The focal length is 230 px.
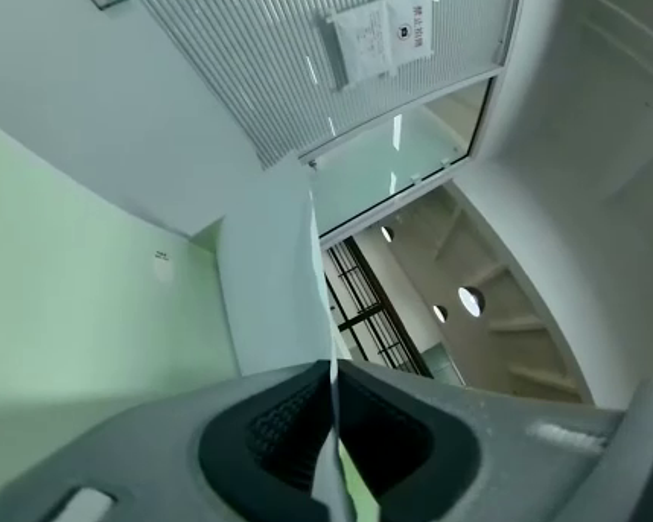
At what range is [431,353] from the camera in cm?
622.0

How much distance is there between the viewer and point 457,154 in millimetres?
1943

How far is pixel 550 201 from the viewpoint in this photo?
69.42 inches

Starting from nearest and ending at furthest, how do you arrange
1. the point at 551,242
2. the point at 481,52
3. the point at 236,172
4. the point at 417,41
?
the point at 236,172
the point at 417,41
the point at 481,52
the point at 551,242

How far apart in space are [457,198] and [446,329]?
15.903ft

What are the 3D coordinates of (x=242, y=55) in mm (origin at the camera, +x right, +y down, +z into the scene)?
(-308, -727, 624)

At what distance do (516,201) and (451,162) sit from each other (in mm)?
802

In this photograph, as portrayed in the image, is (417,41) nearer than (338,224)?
Yes

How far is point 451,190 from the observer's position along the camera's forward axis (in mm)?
2198

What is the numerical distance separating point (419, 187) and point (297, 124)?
145.9 cm

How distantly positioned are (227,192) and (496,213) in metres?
2.36

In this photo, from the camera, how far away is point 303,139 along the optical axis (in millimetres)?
1073

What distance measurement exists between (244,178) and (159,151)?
325 millimetres

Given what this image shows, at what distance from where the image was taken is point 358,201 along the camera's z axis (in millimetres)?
2088

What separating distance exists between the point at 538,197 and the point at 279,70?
2.63 meters

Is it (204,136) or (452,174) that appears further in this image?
(452,174)

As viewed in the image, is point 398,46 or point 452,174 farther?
point 452,174

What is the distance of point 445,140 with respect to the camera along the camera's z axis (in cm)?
192.0

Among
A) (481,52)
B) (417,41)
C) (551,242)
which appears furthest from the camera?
(551,242)

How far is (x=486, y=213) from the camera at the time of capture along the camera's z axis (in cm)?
190.1

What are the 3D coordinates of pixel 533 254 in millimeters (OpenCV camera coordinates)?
(1915, -34, 1688)

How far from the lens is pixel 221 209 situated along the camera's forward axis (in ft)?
1.24

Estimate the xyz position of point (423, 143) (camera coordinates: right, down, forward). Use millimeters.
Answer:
(940, -1135, 1960)
